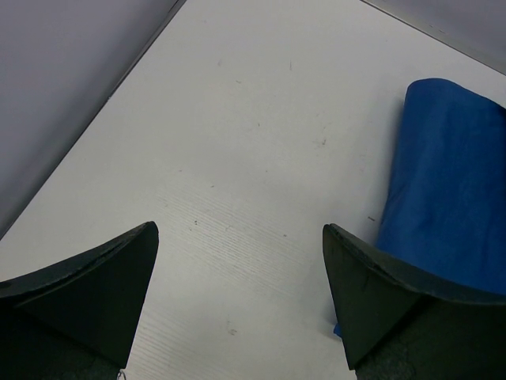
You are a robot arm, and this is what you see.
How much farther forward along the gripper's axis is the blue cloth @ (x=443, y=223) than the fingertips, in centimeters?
11.8 cm

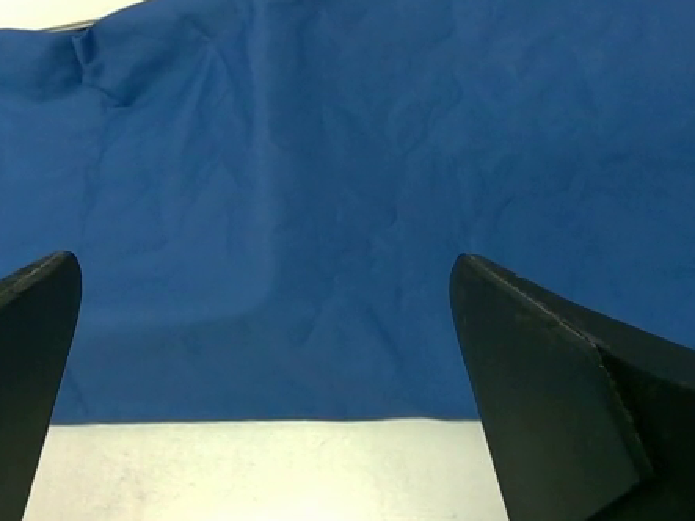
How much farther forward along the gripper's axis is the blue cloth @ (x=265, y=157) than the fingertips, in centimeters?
20.9 cm

